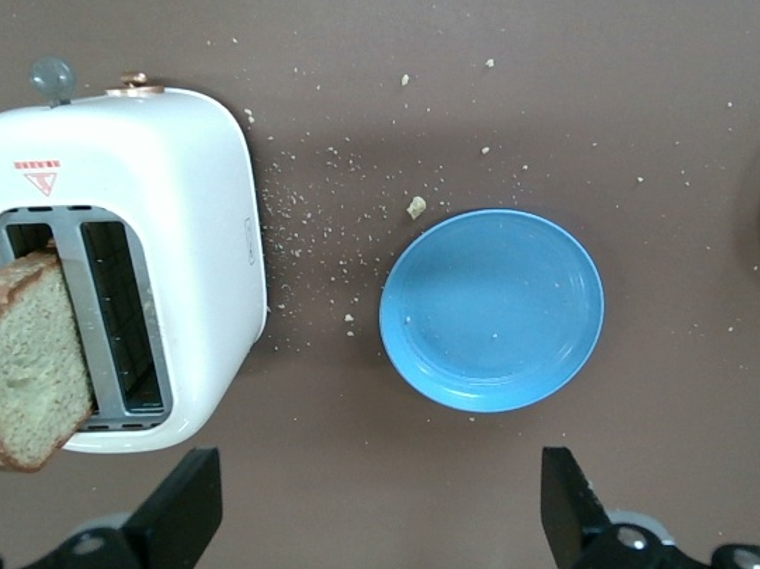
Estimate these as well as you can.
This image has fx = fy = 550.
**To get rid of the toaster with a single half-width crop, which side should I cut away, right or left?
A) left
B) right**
A

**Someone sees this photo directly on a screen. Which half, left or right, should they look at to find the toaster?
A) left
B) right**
A

